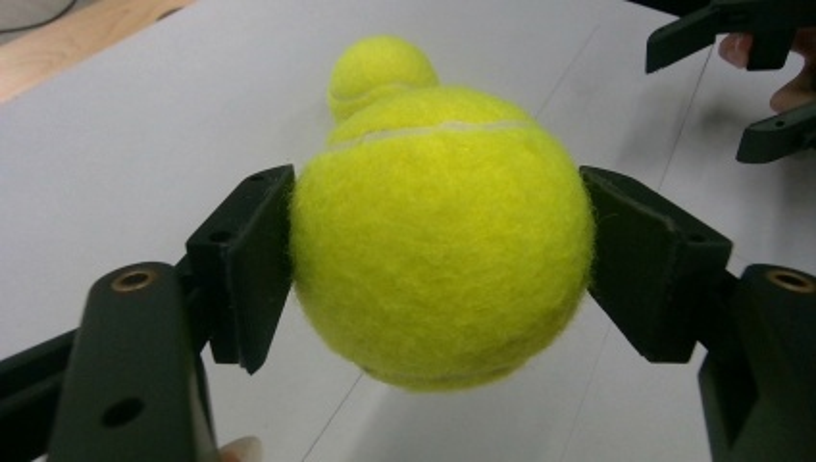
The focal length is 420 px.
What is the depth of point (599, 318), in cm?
21.5
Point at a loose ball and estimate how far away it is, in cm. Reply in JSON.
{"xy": [383, 74], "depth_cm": 22.0}
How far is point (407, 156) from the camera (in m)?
0.080
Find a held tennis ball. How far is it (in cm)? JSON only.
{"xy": [441, 235], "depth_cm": 7.7}
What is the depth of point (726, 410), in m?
0.069
